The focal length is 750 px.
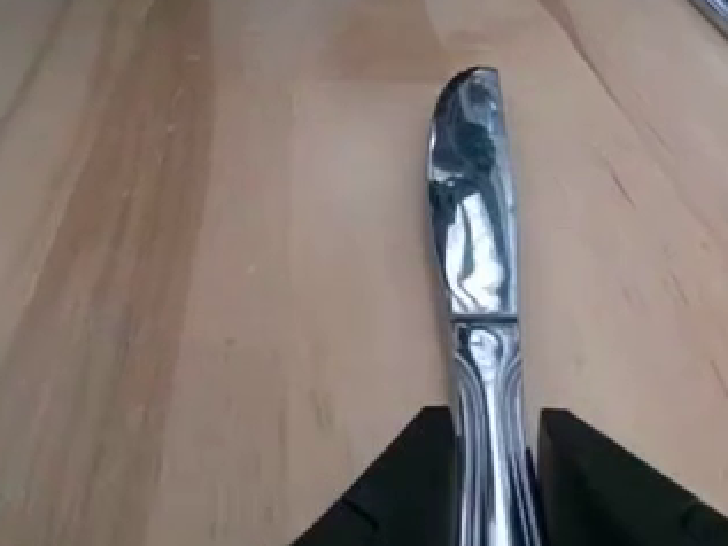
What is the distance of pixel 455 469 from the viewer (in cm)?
8.6

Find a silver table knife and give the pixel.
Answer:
[471,200]

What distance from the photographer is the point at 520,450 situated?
0.108 m

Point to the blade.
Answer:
[471,131]

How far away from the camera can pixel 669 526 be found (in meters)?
0.066

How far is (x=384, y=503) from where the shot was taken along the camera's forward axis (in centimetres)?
7.4

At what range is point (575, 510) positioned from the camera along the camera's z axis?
7.7 centimetres
